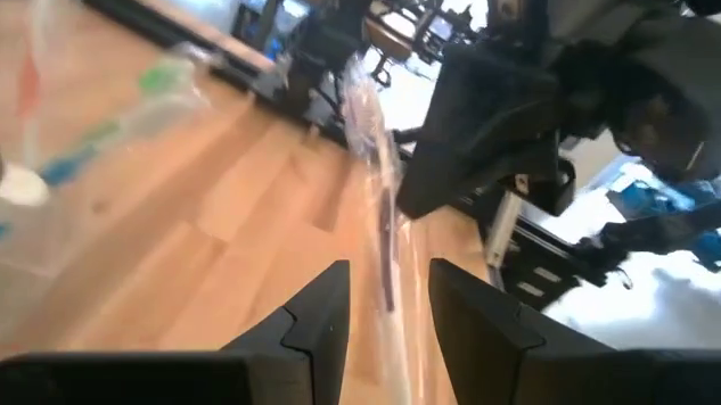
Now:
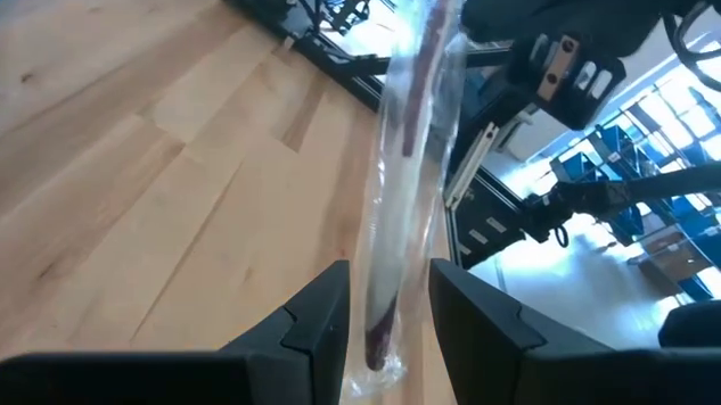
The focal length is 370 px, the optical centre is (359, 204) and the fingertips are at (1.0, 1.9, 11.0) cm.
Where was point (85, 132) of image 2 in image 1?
[142, 246]
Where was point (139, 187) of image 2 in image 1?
[189, 289]
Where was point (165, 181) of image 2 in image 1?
[211, 280]
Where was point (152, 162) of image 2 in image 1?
[201, 264]
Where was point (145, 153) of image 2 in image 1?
[193, 257]
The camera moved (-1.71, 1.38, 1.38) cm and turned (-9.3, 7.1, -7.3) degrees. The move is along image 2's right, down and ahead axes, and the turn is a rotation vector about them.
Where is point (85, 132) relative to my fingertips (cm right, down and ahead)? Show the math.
Match in image 1: (142, 246)
Lens distortion: small, but the shift is too small to rely on once the turn is undone
Depth ≈ 25.1 cm
Right of the camera ≈ -18.8 cm
Down from the camera ≈ -5.0 cm
From the fingertips = (right, down, depth) - fingertips = (-18.8, -5.0, 25.1) - (1.0, 1.9, 11.0) = (-19.8, -6.9, 14.1) cm
Would the fingertips close on that exact spot? no
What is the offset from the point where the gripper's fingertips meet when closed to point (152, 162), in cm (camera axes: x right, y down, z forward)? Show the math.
Match in image 1: (201, 264)
Lens distortion: small, but the shift is too small to rely on once the turn is undone
Depth ≈ 27.1 cm
Right of the camera ≈ -15.4 cm
Down from the camera ≈ -3.2 cm
From the fingertips = (right, down, depth) - fingertips = (-15.4, -3.2, 27.1) - (1.0, 1.9, 11.0) = (-16.4, -5.1, 16.1) cm
Would the fingertips close on that exact spot? no
